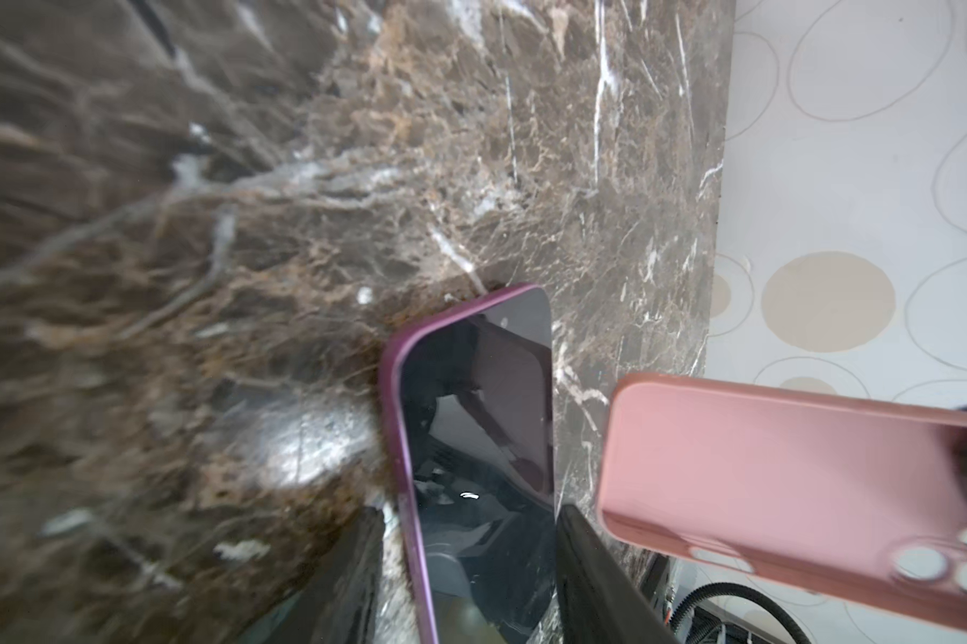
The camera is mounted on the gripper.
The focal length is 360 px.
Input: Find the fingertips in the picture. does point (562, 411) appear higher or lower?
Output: Point (562, 411) is higher in the picture.
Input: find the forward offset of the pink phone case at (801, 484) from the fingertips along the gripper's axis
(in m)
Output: About 0.037 m, forward only.
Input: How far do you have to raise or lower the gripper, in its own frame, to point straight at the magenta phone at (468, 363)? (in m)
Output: Go 0.030 m up.
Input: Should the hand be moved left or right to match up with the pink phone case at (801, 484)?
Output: Right, no doubt.
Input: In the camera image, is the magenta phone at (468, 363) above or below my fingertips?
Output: The magenta phone at (468, 363) appears above the fingertips in the camera image.
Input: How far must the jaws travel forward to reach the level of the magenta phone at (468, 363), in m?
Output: Still 0.028 m.
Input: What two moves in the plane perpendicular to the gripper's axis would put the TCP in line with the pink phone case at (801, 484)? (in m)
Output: It's 0.133 m right and 0.029 m down.
